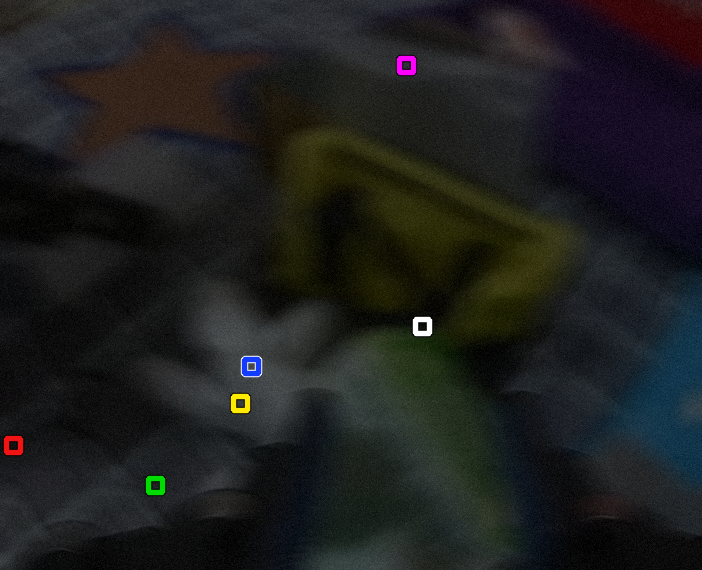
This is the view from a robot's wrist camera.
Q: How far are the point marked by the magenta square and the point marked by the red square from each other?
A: 0.199 meters
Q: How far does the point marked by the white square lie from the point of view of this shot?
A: 0.199 meters
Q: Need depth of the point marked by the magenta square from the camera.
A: 0.164 meters
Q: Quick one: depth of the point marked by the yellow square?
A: 0.151 meters
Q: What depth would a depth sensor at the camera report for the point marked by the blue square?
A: 0.148 meters
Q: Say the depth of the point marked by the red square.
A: 0.166 meters
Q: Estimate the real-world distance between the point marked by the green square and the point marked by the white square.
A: 0.116 meters
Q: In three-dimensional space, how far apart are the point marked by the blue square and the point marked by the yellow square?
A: 0.012 meters
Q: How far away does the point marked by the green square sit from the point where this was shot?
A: 0.170 meters
